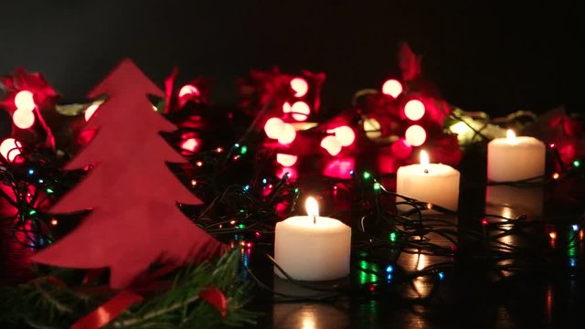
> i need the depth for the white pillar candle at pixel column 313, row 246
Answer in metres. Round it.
It's roughly 0.87 metres from the lens.
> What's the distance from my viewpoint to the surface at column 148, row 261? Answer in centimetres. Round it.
The camera is 81 centimetres from the surface at column 148, row 261.
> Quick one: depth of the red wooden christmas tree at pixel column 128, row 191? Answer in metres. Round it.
Close to 0.81 metres.
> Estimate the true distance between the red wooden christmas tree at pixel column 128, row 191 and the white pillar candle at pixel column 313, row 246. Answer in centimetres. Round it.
Just about 14 centimetres.
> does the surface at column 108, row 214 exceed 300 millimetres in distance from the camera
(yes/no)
yes
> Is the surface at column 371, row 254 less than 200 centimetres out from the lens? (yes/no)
yes
